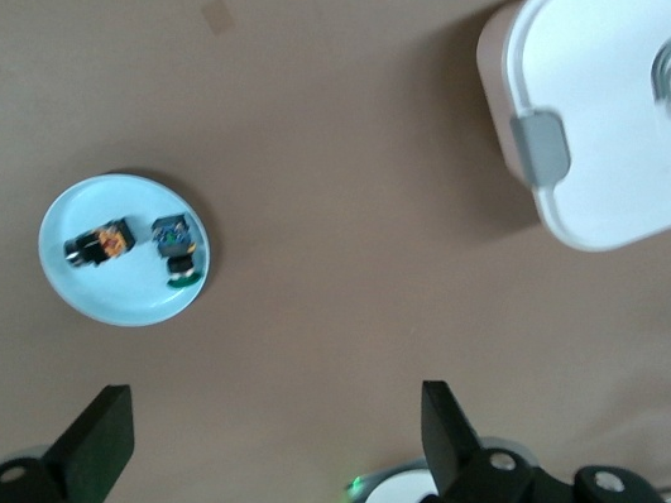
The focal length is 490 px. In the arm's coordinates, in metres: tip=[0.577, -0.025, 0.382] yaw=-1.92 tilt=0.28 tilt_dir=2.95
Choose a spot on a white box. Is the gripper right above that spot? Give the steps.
White box: pixel (623, 125)
Going straight down, the gripper lands at: (284, 135)
Error right in the image ≈ 0.269 m
Error up in the image ≈ 0.034 m
Image right, in the arm's axes = (cos(yaw), sin(yaw)) = (cos(-1.92), sin(-1.92)) = (-0.342, -0.940)
Image up, in the arm's axes = (-sin(yaw), cos(yaw)) = (0.940, -0.342)
Move = error right · image right + error up · image up = 0.269 · (-0.342, -0.940) + 0.034 · (0.940, -0.342) = (-0.060, -0.264) m
New position = tip + move = (0.577, -0.025) + (-0.060, -0.264) = (0.517, -0.289) m
Distance to move = √((-0.060)² + (-0.264)²) = 0.271 m
Lined up (within 0.02 m)? 0.271 ≥ 0.02, so no
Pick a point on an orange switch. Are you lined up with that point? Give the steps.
Orange switch: pixel (99, 245)
Going straight down, the gripper lands at: (284, 135)
Error right in the image ≈ -0.205 m
Error up in the image ≈ -0.107 m
Image right, in the arm's axes = (cos(yaw), sin(yaw)) = (cos(-1.92), sin(-1.92)) = (-0.342, -0.940)
Image up, in the arm's axes = (-sin(yaw), cos(yaw)) = (0.940, -0.342)
Move = error right · image right + error up · image up = -0.205 · (-0.342, -0.940) + (-0.107) · (0.940, -0.342) = (-0.030, 0.229) m
New position = tip + move = (0.577, -0.025) + (-0.030, 0.229) = (0.547, 0.204) m
Distance to move = √((-0.030)² + 0.229²) = 0.231 m
Lined up (within 0.02 m)? 0.231 ≥ 0.02, so no
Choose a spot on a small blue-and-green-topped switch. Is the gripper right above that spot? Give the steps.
Small blue-and-green-topped switch: pixel (175, 245)
Going straight down, the gripper lands at: (284, 135)
Error right in the image ≈ -0.123 m
Error up in the image ≈ -0.110 m
Image right, in the arm's axes = (cos(yaw), sin(yaw)) = (cos(-1.92), sin(-1.92)) = (-0.342, -0.940)
Image up, in the arm's axes = (-sin(yaw), cos(yaw)) = (0.940, -0.342)
Move = error right · image right + error up · image up = -0.123 · (-0.342, -0.940) + (-0.110) · (0.940, -0.342) = (-0.061, 0.153) m
New position = tip + move = (0.577, -0.025) + (-0.061, 0.153) = (0.516, 0.128) m
Distance to move = √((-0.061)² + 0.153²) = 0.165 m
Lined up (within 0.02 m)? 0.165 ≥ 0.02, so no
